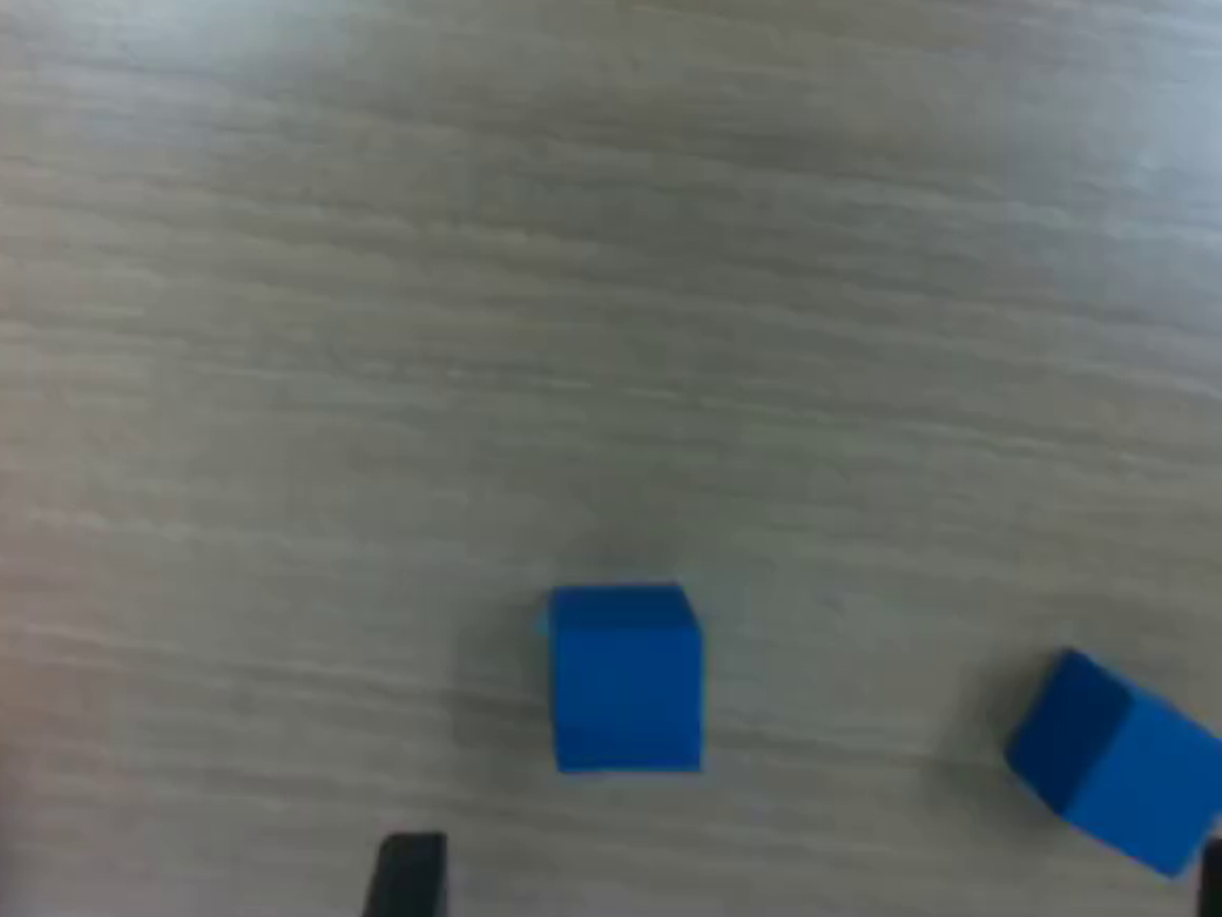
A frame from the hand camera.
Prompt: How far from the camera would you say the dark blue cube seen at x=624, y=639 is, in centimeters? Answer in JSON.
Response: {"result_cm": 21.8}

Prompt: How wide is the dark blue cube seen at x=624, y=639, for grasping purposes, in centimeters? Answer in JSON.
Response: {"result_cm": 2.5}

